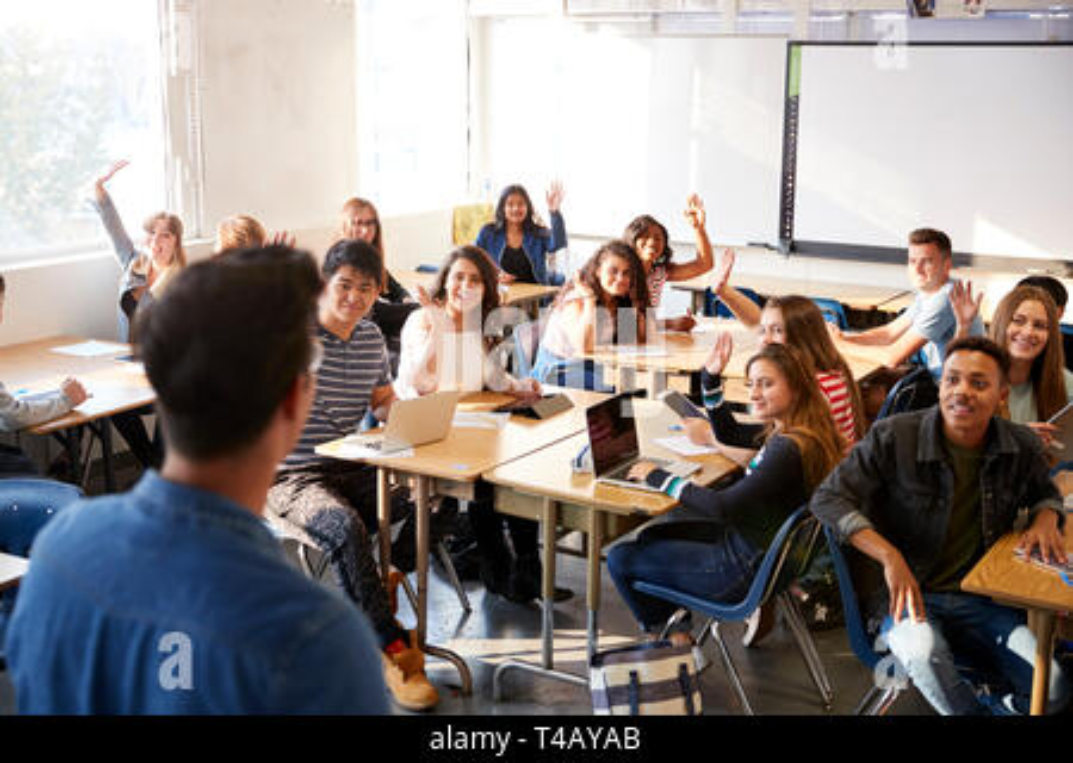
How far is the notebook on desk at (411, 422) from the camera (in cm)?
423.8
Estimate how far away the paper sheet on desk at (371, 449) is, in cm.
420.1
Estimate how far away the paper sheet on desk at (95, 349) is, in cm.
579.3
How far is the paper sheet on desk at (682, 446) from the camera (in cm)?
435.2
